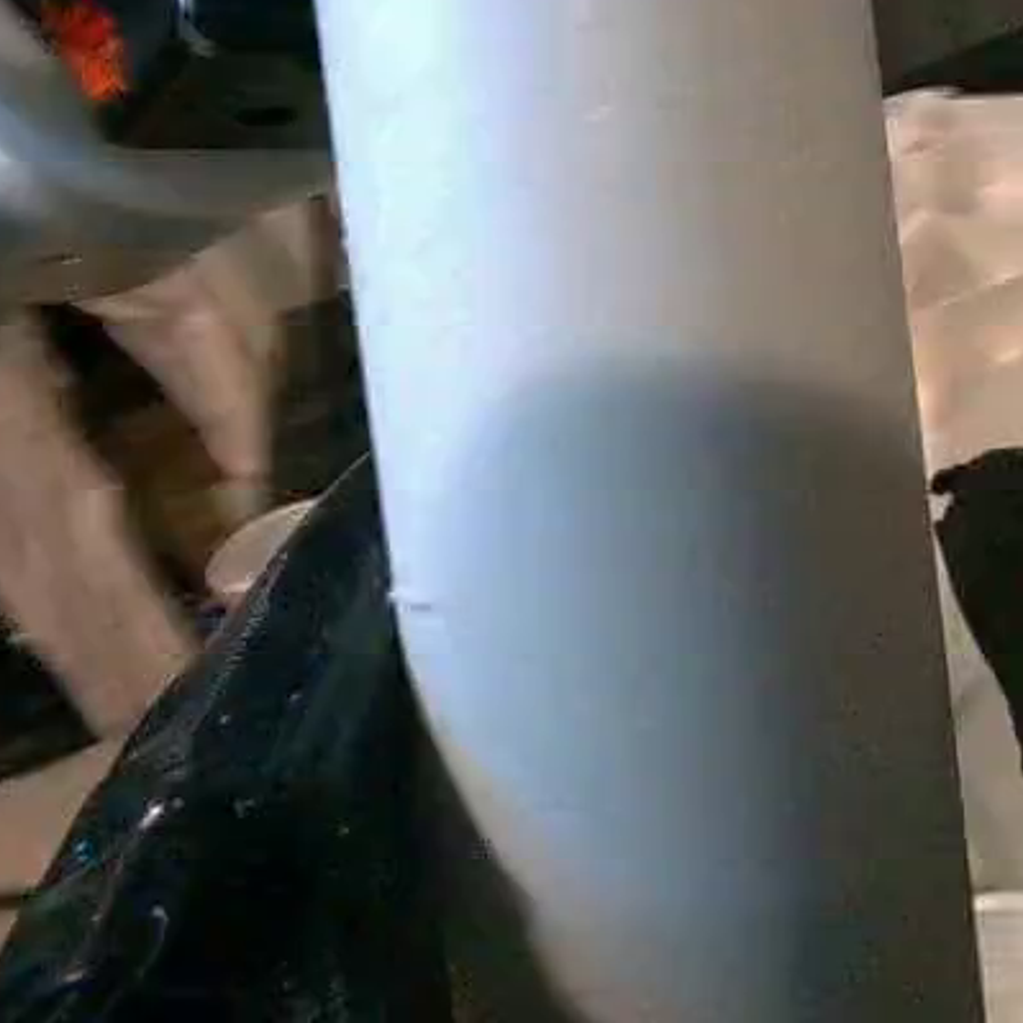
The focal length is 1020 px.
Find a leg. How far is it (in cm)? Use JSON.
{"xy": [629, 308], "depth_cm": 6.8}
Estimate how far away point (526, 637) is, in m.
0.070
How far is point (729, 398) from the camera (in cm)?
6.9
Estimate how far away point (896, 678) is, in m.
0.076
